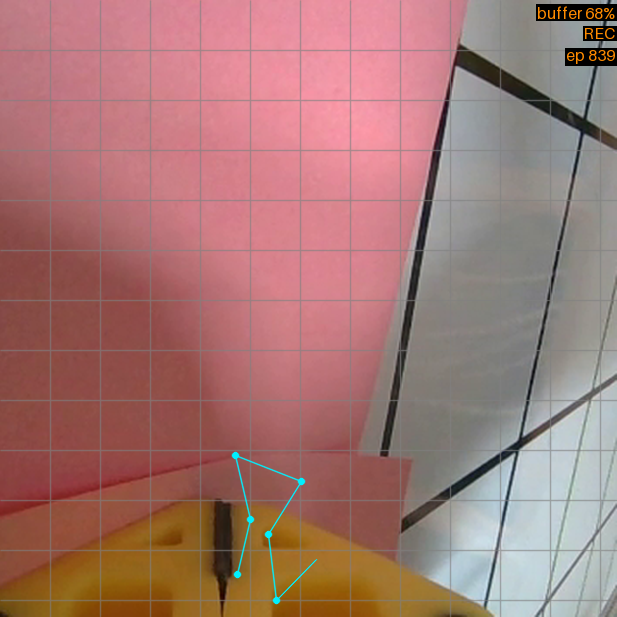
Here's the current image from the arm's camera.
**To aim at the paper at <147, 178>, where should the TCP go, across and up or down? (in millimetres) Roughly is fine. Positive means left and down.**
[+9, -49]

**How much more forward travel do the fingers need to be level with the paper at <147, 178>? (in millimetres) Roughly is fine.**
5

